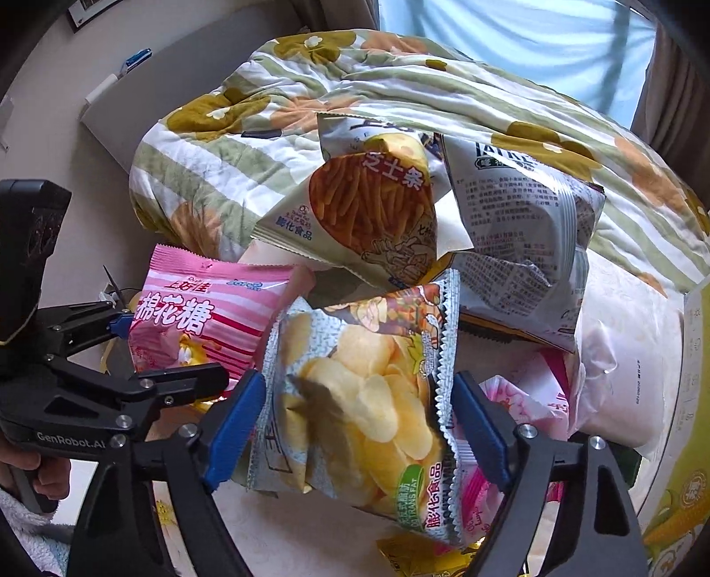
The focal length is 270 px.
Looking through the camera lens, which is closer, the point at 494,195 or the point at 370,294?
the point at 494,195

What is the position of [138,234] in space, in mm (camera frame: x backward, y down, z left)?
(-778, -267, 838)

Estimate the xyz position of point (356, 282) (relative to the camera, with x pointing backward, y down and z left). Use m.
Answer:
(-0.189, -0.015, 0.000)

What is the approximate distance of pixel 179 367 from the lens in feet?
0.352

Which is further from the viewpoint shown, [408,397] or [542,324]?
[542,324]

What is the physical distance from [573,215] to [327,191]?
0.439 feet

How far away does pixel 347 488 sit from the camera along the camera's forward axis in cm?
7.7

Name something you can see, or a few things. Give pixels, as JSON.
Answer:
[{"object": "window", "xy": [510, 45]}]

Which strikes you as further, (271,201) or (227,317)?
(271,201)

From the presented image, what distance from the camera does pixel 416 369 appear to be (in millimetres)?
89

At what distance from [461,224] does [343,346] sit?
158mm

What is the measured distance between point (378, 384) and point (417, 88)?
0.811 metres

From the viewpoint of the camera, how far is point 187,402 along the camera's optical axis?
4.05 inches

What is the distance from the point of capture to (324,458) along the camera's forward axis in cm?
8.3

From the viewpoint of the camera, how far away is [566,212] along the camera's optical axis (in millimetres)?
92

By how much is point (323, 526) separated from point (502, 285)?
0.573ft

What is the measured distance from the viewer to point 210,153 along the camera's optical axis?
575 mm

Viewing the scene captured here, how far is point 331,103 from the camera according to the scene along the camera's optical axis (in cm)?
65.9
